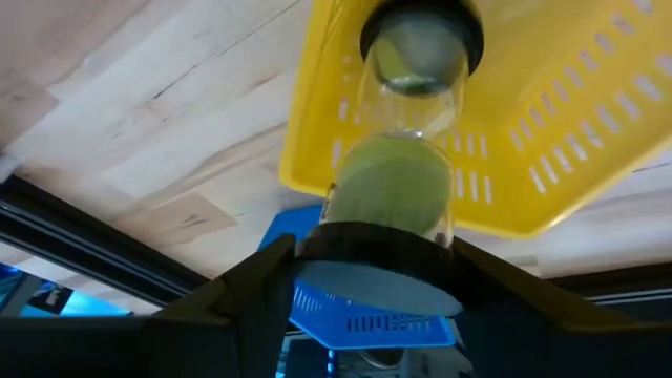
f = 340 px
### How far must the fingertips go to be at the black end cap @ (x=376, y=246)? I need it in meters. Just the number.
0.034

